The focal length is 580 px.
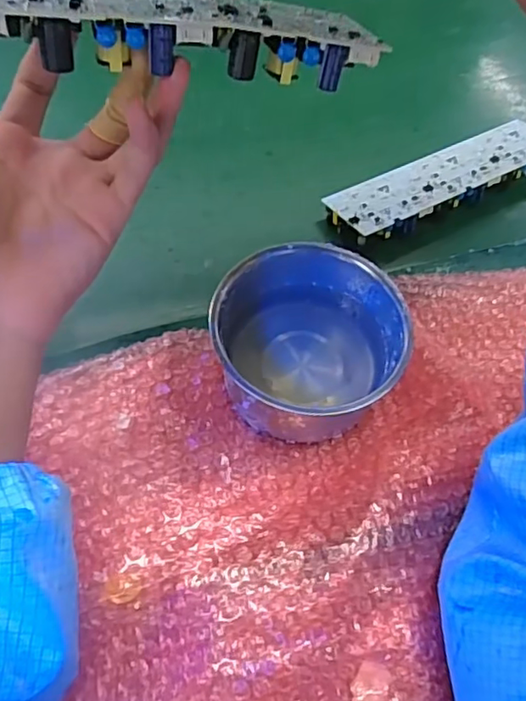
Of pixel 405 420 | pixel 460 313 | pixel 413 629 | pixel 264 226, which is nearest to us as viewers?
pixel 413 629

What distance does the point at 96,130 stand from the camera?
0.295 metres

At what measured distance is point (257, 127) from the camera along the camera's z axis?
0.567 m

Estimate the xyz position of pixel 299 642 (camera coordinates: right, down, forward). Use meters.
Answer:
(0.020, 0.159, 0.314)

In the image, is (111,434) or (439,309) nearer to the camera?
(111,434)

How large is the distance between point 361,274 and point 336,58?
0.147 metres

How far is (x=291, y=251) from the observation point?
385 mm

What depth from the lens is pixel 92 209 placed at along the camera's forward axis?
28.2 cm

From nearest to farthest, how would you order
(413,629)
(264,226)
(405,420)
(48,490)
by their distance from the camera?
(48,490), (413,629), (405,420), (264,226)

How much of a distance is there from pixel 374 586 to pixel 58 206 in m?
0.267

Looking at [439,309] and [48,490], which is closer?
[48,490]

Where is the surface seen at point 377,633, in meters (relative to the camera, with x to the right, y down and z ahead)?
(0.065, 0.159, 0.323)

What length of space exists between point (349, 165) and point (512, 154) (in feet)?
0.497

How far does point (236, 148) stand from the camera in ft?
1.800

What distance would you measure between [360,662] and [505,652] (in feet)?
0.268

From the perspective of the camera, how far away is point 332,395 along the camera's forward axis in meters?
0.392

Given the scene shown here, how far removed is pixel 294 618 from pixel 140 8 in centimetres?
30.8

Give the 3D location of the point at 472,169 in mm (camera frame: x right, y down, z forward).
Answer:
(190, -164, 519)

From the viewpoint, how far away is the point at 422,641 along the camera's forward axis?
0.324 metres

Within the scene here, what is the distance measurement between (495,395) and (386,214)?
0.177 m

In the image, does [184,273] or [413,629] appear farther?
[184,273]

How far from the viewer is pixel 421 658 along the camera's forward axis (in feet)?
1.052

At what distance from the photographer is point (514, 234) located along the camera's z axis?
1.608ft
